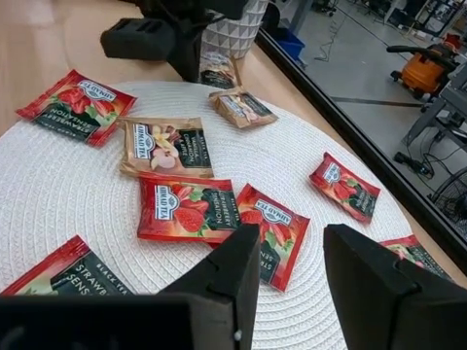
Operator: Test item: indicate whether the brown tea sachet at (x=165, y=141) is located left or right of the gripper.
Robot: left
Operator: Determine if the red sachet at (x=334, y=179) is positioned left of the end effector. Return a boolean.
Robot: False
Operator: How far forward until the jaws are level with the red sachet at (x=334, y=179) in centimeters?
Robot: 21.6
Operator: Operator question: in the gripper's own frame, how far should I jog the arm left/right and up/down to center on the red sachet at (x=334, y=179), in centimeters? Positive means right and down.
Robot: 6.7, 6.4
